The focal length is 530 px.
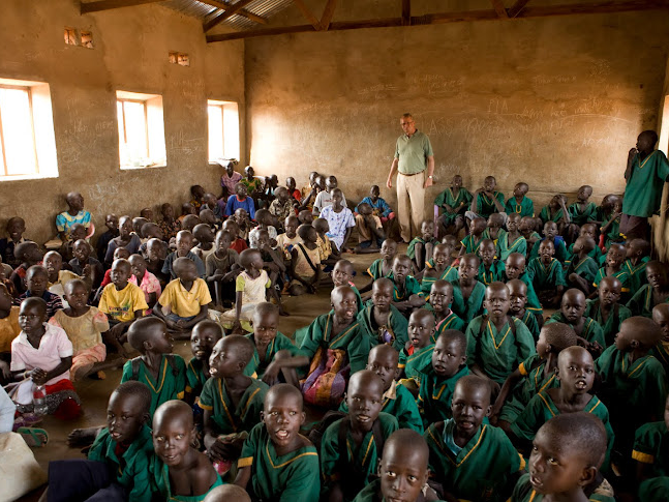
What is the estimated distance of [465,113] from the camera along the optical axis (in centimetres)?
883

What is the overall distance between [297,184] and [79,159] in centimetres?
423

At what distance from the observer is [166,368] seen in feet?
10.0

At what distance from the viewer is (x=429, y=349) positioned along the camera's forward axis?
10.6ft

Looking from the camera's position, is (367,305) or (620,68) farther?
(620,68)

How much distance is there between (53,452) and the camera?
3003 millimetres

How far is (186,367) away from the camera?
3119mm

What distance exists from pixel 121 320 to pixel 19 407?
117 centimetres

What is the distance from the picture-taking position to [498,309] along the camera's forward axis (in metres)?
3.39

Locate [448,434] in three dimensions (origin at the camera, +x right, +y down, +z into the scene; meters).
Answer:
(0.52, 0.83, 2.40)

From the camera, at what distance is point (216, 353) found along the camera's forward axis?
2721 mm

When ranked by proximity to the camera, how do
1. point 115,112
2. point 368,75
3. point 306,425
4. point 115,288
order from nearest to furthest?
1. point 306,425
2. point 115,288
3. point 115,112
4. point 368,75

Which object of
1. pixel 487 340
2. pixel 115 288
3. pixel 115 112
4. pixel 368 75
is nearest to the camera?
pixel 487 340

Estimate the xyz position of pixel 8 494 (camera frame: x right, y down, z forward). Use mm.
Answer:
(-1557, 1162, 2563)

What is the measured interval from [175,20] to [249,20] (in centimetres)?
167

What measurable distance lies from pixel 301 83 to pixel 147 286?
628 centimetres

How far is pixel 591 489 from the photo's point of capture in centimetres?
211

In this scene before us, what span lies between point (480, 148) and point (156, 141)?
208 inches

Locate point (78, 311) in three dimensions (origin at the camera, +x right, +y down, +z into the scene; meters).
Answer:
(-1.87, 0.44, 3.91)

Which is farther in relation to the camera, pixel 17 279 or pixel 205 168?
pixel 205 168

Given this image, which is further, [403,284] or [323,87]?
[323,87]

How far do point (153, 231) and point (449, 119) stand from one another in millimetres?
5360

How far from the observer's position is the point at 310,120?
32.8ft
